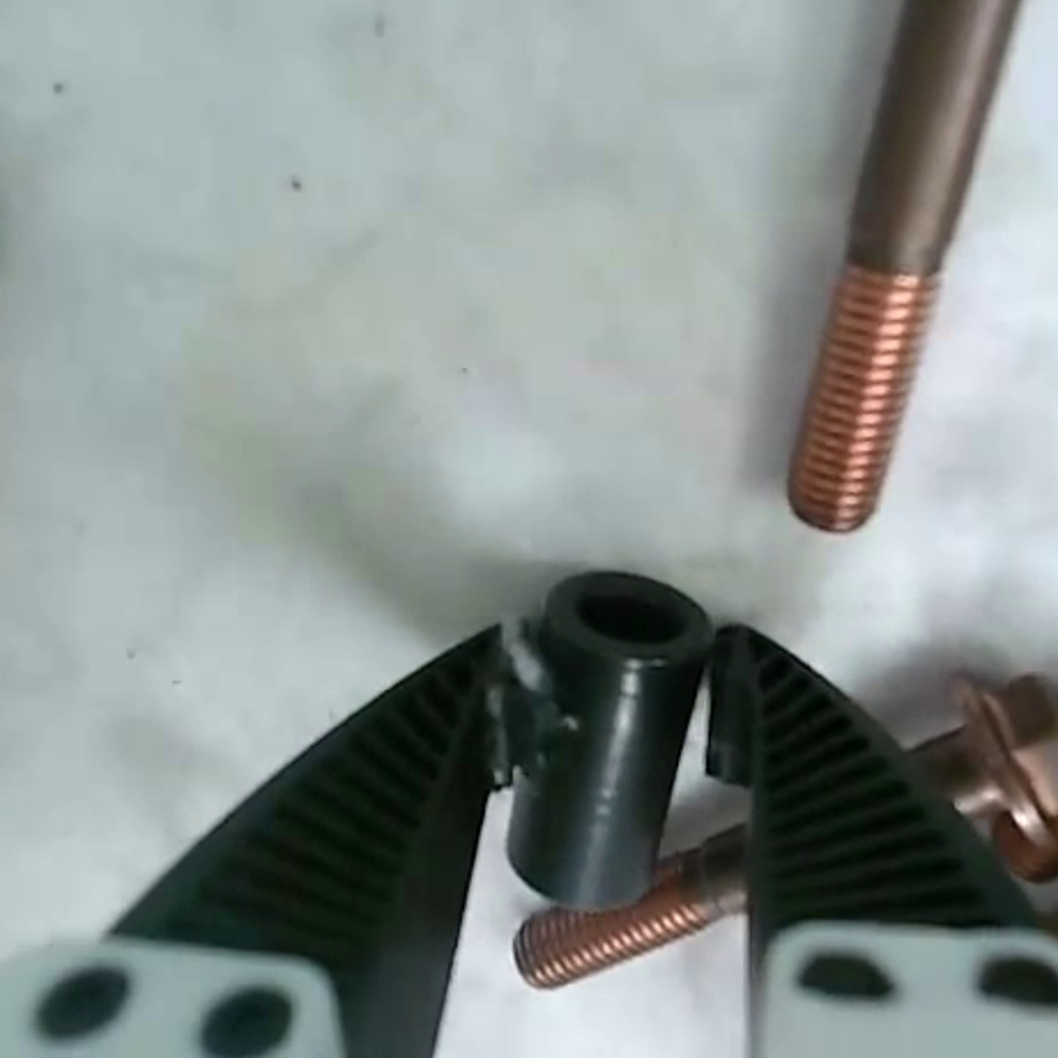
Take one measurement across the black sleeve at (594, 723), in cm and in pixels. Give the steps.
True span ~ 3.9 cm
Edges: (551, 900), (632, 575)
Span in pixels = sqrt((632 - 551)**2 + (900 - 575)**2) = 335 px
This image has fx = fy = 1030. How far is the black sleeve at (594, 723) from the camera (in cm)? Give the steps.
Depth = focal length * true span / span in pixels = 1030 * 3.9 / 335 = 12.0 cm
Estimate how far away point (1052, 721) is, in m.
0.109
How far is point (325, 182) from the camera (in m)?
0.099
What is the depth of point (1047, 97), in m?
0.091
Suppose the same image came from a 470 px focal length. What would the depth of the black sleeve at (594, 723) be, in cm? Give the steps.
Depth = focal length * true span / span in pixels = 470 * 3.9 / 335 = 5.5 cm
